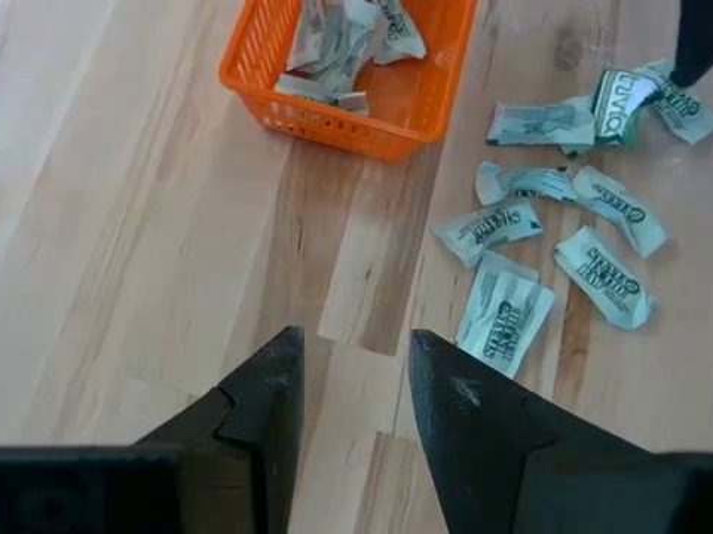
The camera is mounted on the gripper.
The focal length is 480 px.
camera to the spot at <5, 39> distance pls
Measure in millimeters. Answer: Roughly 276 mm from the viewpoint.
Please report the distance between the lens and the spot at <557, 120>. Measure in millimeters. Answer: It's roughly 293 mm from the lens.
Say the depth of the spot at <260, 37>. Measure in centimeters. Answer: 25.7 cm from the camera.
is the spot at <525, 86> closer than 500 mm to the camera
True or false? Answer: True
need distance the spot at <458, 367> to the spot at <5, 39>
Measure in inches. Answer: I'd say 13.3 in.
